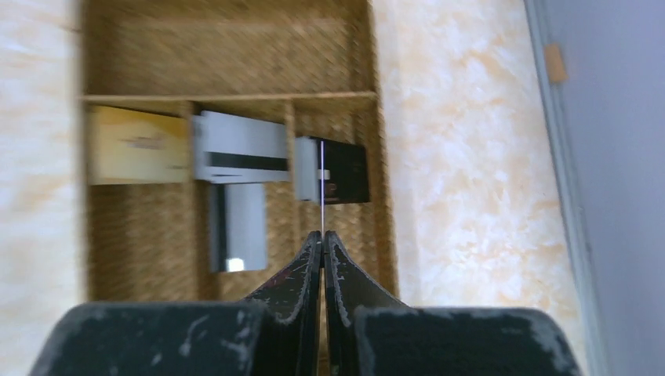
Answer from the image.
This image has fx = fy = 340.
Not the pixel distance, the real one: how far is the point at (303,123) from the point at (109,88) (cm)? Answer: roughly 18.5 cm
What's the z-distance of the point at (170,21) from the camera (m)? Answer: Roughly 0.335 m.
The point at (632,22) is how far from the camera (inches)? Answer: 13.1 in, roughly.
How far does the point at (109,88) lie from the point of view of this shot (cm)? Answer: I'd say 31.3 cm.
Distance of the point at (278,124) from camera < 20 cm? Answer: no
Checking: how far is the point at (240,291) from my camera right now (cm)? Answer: It's 33.4 cm away.
